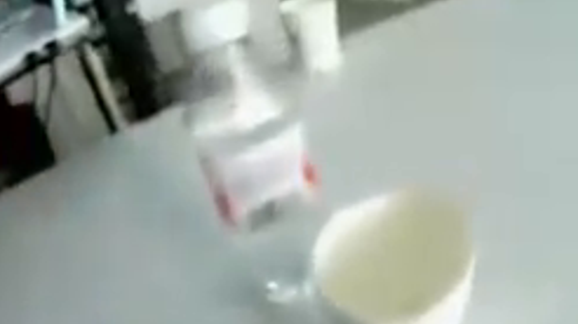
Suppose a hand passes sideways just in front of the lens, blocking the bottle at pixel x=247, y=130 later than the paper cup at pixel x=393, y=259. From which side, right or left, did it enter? right
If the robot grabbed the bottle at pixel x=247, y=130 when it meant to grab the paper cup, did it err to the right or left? left
